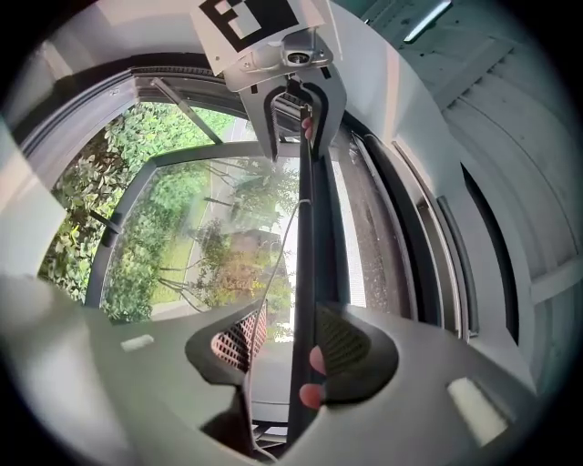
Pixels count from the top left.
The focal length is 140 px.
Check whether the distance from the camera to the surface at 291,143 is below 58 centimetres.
yep
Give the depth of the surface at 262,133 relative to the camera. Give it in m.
0.137 metres
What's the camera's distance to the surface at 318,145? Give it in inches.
5.7 inches
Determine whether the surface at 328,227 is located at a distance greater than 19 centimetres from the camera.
nope
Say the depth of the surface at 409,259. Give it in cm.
19.0 centimetres
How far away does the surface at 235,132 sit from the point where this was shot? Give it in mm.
374 millimetres
